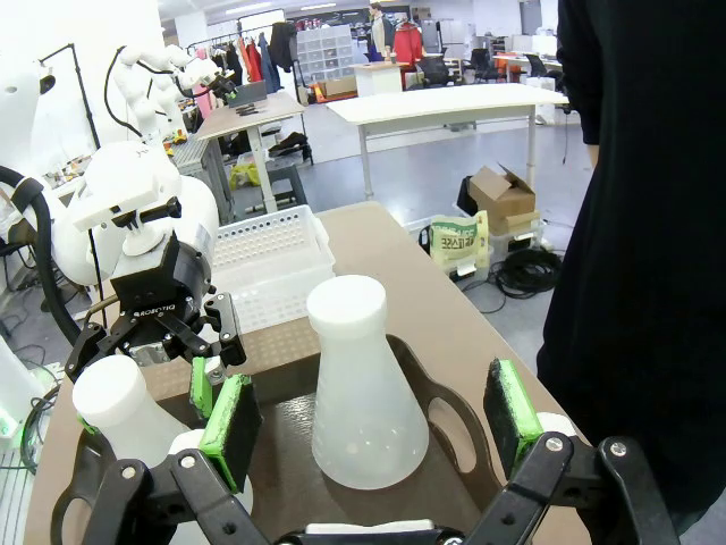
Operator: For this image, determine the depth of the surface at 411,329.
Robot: 48.6 cm
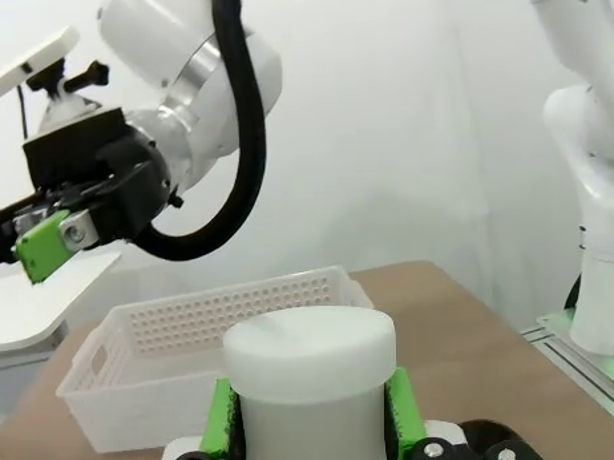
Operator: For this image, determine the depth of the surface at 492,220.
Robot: 147.2 cm
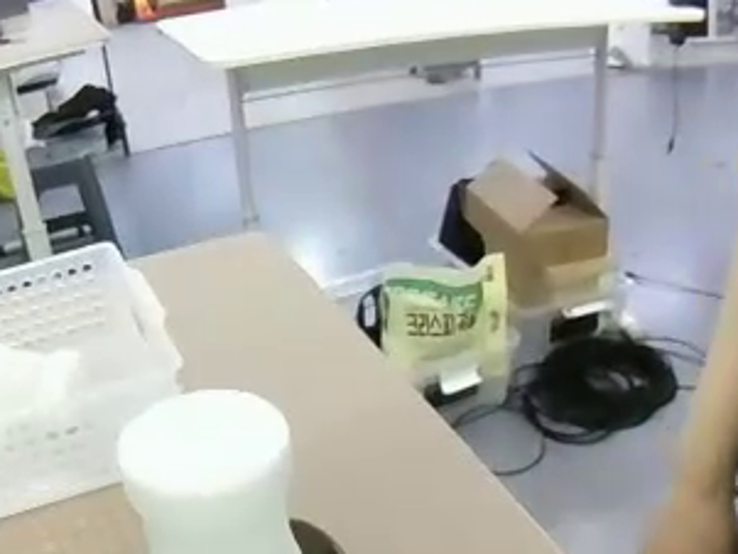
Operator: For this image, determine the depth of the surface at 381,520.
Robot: 46.6 cm
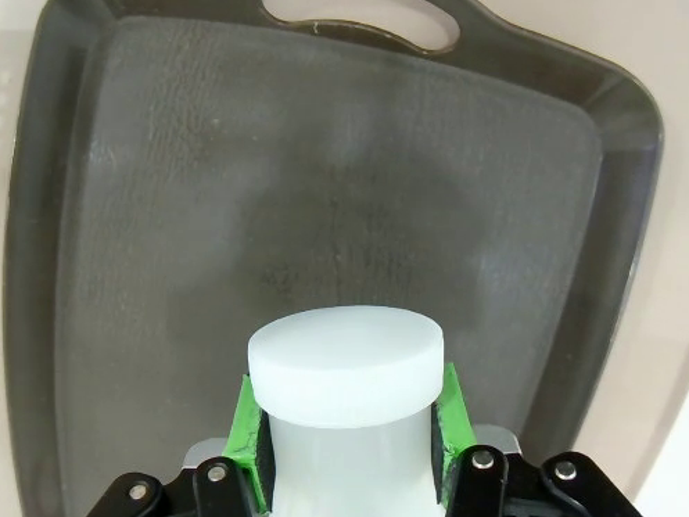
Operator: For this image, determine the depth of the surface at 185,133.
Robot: 21.3 cm
